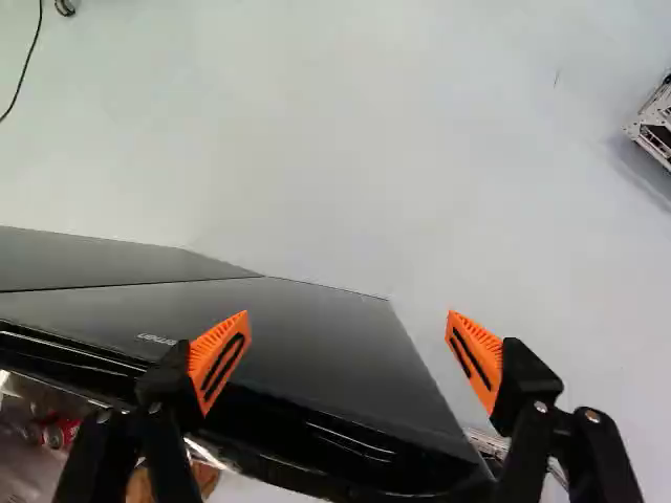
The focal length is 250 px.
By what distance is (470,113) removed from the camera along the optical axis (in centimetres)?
92.2

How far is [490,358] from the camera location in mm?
128

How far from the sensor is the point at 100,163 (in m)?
1.073

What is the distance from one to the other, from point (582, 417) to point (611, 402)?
1.174m

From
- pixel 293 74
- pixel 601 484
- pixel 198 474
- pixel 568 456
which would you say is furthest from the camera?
pixel 293 74

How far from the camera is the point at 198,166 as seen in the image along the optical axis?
1.025m

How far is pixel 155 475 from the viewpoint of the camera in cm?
8.0

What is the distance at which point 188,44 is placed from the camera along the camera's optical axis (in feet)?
3.429

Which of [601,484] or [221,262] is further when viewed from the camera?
[221,262]

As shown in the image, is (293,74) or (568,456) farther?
(293,74)

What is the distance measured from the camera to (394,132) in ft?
3.109

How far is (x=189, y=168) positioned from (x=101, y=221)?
46.0 cm

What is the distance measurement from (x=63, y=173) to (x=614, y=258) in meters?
2.257

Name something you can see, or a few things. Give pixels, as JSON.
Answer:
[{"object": "door", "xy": [315, 328]}]

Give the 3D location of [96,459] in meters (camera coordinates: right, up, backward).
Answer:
(-0.088, -0.070, -0.084)

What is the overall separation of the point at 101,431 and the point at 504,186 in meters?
1.103

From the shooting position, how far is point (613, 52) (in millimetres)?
875

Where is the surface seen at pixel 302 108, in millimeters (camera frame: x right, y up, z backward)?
(-169, 609, -987)
